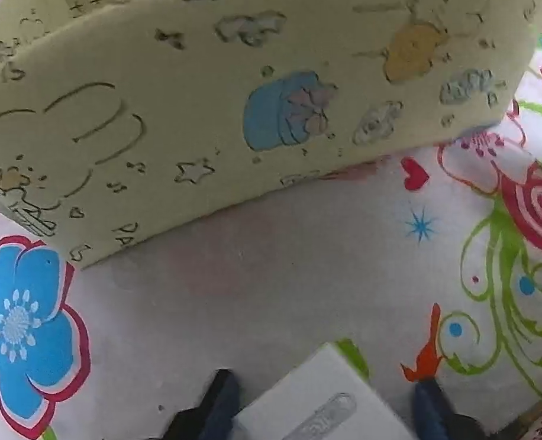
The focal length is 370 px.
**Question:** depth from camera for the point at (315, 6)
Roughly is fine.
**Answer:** Looking through the camera, the point at (315, 6) is about 8 cm away.

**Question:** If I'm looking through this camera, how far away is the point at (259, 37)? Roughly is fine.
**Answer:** The range from the camera to the point at (259, 37) is 8 cm.

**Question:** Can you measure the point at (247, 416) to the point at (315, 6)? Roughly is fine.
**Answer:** The actual distance between the point at (247, 416) and the point at (315, 6) is close to 11 cm.

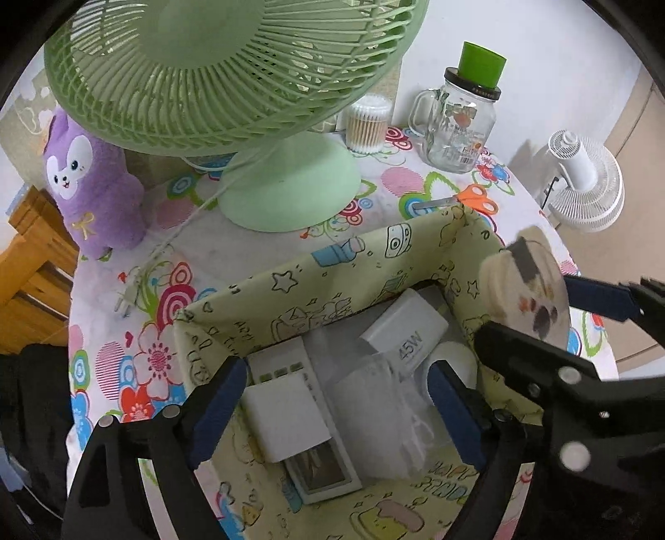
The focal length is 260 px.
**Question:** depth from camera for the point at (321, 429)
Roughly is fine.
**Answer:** Looking through the camera, the point at (321, 429) is about 13 cm away.

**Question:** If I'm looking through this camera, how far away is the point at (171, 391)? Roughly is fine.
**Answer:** The range from the camera to the point at (171, 391) is 18 cm.

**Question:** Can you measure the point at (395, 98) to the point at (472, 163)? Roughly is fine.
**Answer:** The actual distance between the point at (395, 98) and the point at (472, 163) is close to 16 cm.

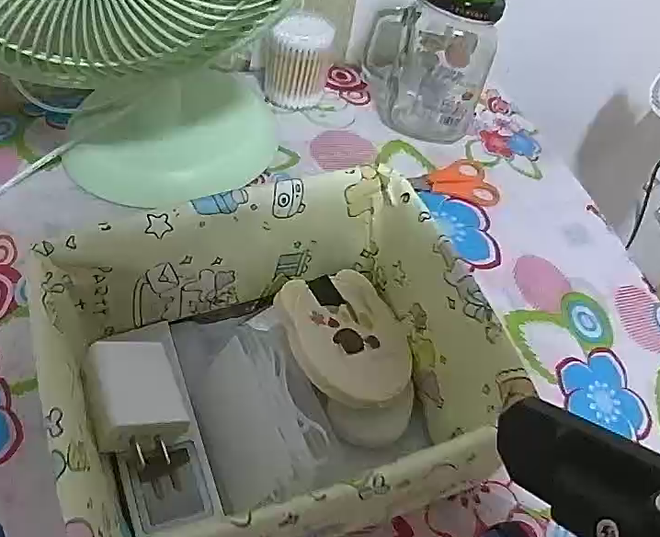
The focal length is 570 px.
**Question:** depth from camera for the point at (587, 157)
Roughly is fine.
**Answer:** Looking through the camera, the point at (587, 157) is about 87 cm away.

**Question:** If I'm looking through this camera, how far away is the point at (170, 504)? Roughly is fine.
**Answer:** The range from the camera to the point at (170, 504) is 24 cm.

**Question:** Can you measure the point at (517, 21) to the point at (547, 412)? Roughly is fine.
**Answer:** The actual distance between the point at (517, 21) and the point at (547, 412) is close to 62 cm.

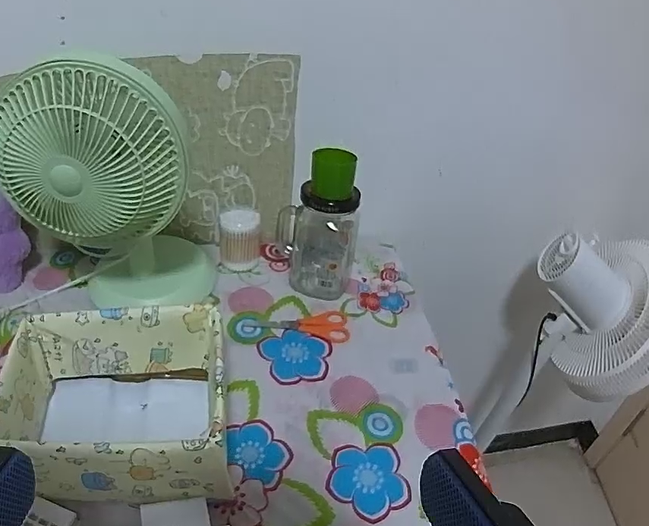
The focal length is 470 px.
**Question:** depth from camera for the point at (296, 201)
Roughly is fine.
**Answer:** Looking through the camera, the point at (296, 201) is about 68 cm away.

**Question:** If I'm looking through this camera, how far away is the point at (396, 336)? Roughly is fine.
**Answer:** The range from the camera to the point at (396, 336) is 56 cm.

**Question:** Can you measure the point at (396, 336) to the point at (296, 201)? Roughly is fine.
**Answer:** The actual distance between the point at (396, 336) and the point at (296, 201) is close to 25 cm.

